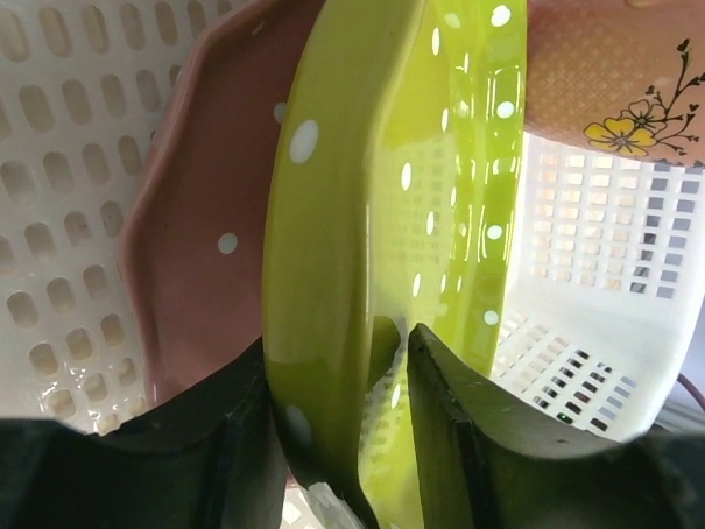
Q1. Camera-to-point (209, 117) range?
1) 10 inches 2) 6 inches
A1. 2)

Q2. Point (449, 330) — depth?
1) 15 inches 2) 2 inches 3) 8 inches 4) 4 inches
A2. 3)

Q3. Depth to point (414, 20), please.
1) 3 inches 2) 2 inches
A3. 1)

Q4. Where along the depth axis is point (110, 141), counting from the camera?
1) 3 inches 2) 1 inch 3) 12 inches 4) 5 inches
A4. 4)

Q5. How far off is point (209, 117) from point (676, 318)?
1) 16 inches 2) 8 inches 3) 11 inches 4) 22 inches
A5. 3)

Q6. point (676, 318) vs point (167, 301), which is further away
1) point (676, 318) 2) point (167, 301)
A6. 1)

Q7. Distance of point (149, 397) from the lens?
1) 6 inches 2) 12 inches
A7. 1)

